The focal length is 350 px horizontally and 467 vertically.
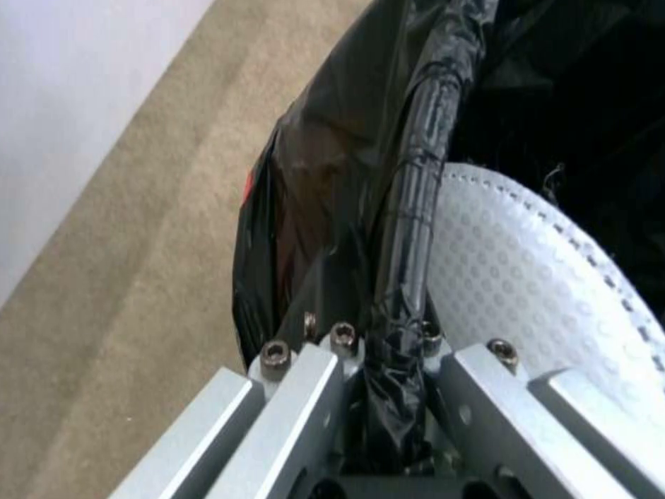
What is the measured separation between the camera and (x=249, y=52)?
0.753 m

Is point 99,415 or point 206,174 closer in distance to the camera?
point 99,415

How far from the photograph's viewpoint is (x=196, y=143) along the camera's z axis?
2.018 ft

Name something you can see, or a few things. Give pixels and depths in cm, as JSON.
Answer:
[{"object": "crinkly black liner bag", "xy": [345, 179], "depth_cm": 10.6}]

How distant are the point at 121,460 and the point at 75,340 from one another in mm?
131

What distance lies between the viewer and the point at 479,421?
2.87 inches

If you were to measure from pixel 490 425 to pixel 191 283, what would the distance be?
1.664ft

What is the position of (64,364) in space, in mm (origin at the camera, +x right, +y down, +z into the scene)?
(-332, 107, 425)

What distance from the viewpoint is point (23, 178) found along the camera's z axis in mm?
382

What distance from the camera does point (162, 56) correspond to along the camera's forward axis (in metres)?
0.616

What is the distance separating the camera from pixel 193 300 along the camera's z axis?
1.663 ft

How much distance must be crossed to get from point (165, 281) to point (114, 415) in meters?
0.146

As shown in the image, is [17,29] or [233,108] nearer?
[17,29]

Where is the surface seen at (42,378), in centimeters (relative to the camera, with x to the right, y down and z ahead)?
(-34.9, 11.6, 41.2)

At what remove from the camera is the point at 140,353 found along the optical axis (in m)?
0.457

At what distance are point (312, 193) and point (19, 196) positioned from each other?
43.7cm

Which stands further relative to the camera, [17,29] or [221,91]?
[221,91]

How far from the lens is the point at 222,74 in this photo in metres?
0.701
